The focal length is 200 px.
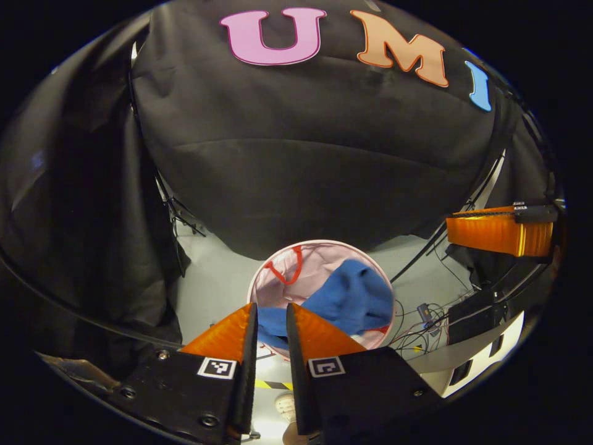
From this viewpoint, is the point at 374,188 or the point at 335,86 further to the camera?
the point at 374,188

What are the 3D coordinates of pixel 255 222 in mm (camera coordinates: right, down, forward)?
(-161, 1, 764)

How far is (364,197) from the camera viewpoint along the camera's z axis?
0.651m

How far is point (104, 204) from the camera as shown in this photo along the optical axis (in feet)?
1.394

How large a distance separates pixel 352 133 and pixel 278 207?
15.17 inches

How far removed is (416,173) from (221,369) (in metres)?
0.693

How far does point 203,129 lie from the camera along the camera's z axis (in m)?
0.504

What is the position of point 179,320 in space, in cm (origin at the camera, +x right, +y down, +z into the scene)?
(-53.4, 53.0, 70.3)

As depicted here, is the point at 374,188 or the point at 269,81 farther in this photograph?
the point at 374,188

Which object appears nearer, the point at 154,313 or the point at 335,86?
the point at 335,86

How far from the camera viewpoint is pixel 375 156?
0.557 m

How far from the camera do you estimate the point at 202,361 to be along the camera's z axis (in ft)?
0.208

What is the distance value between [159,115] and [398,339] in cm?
139.8

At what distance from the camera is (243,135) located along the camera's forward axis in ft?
1.741

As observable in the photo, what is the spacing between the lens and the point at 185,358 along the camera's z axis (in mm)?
63

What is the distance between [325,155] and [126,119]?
0.729 metres

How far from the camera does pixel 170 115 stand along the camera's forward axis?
1.477 feet

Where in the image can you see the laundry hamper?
(271, 275)
